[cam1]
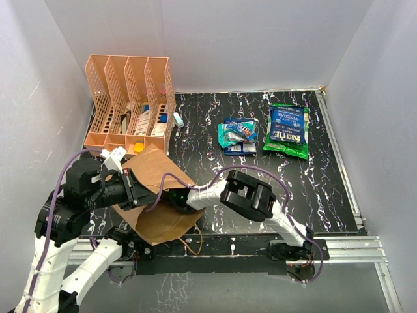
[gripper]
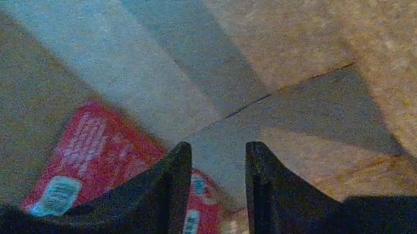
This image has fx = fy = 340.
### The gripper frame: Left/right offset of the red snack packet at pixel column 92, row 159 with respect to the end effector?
Left: 6.1 cm

